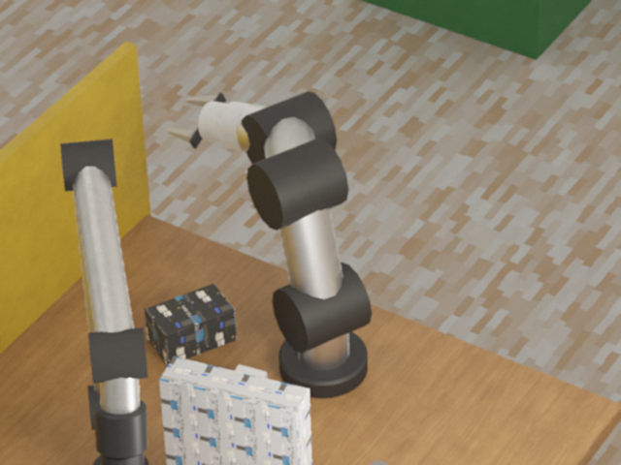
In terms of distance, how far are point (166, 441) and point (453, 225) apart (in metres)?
1.835

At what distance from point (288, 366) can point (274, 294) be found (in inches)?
4.74

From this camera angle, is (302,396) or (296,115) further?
(296,115)

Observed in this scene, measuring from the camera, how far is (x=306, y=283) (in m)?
3.660

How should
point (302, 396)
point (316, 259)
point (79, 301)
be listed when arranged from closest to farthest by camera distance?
point (302, 396), point (316, 259), point (79, 301)

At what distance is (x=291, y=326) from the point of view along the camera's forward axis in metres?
3.701

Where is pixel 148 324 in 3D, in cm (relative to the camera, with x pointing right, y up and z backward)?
(-25.0, -14.2, -382.8)

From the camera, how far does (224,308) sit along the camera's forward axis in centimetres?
381.9

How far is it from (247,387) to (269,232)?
1836 millimetres

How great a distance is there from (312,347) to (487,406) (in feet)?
0.927

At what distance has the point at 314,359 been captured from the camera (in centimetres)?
373.8

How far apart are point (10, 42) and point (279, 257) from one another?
3.283ft

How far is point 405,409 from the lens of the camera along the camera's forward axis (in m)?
3.732

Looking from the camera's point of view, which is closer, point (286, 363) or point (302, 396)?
point (302, 396)

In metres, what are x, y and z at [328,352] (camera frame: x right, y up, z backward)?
(0.027, -0.180, -3.727)

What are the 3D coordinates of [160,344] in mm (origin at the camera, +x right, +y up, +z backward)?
(-230, -172, -3808)

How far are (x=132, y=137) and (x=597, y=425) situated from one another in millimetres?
884

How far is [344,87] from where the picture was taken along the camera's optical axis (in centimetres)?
555.0

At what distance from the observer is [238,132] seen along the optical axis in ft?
12.588

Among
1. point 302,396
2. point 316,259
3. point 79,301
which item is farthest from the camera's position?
point 79,301

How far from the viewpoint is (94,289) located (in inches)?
123.76

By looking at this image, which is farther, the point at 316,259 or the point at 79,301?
the point at 79,301

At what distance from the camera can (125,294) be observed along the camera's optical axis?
10.319ft
